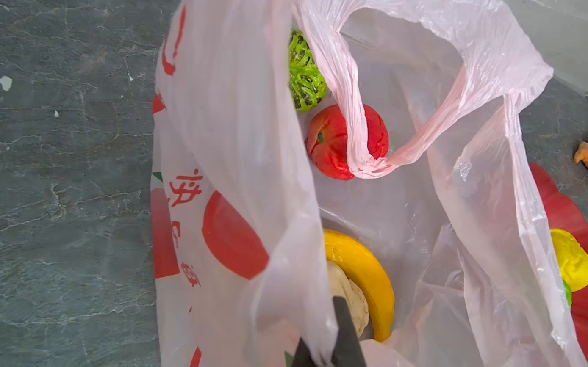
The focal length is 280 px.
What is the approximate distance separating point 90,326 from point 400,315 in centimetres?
23.9

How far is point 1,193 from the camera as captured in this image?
8.00 inches

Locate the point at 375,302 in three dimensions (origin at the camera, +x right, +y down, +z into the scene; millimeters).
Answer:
(73, 98, 250)

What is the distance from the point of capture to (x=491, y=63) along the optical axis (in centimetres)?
13.0

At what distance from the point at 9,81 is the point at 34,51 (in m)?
0.027

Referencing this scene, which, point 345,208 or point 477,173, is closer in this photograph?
point 477,173

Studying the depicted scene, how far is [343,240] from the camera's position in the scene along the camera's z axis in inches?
9.47

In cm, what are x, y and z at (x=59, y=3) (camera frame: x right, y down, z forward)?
(-18.3, -13.4, 23.9)

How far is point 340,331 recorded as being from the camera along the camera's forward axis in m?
0.071

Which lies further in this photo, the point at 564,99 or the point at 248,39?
the point at 564,99

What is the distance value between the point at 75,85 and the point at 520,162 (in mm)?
304

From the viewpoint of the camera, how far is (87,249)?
21.1cm

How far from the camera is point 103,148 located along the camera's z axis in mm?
226

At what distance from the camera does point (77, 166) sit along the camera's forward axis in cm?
21.8

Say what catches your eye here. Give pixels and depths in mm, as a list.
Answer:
- banana (367,271): 245 mm

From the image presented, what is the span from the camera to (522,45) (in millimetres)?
129

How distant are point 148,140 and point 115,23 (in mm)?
101

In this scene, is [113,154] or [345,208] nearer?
[113,154]
